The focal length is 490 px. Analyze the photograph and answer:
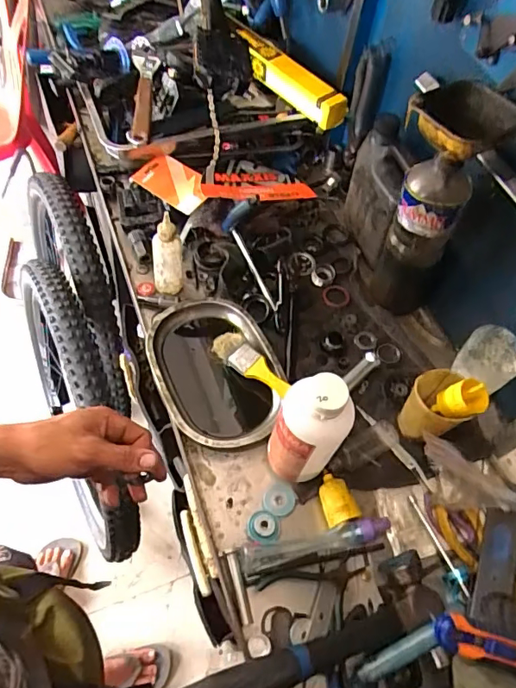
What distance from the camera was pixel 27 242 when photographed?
1808 millimetres

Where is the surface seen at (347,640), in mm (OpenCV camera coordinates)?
(90, 298, 495)

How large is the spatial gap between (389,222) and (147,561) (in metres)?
1.086

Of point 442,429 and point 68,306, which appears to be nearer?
point 442,429

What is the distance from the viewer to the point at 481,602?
1.666ft

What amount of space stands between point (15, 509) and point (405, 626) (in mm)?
1094

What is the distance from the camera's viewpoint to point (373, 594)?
547 mm

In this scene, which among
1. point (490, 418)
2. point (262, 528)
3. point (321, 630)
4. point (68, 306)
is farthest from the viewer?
point (68, 306)

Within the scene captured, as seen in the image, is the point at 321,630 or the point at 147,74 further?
the point at 147,74

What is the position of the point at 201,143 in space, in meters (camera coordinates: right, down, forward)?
(-0.092, -0.327, 0.804)

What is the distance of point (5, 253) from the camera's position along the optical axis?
1.846 meters

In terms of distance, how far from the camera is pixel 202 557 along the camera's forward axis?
0.828 m

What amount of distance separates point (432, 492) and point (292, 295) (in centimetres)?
33.3

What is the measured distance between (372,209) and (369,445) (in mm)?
347

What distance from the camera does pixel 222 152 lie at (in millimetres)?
851

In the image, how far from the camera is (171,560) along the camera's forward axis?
131.4 centimetres

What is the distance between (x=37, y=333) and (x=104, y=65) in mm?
715

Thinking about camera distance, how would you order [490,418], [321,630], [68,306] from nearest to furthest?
[321,630], [490,418], [68,306]

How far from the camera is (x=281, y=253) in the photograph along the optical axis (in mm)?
792

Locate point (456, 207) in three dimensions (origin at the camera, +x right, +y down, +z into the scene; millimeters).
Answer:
(225, -156, 561)

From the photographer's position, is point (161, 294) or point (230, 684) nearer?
point (230, 684)

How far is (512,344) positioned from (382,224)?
9.27 inches

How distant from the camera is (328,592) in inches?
21.07
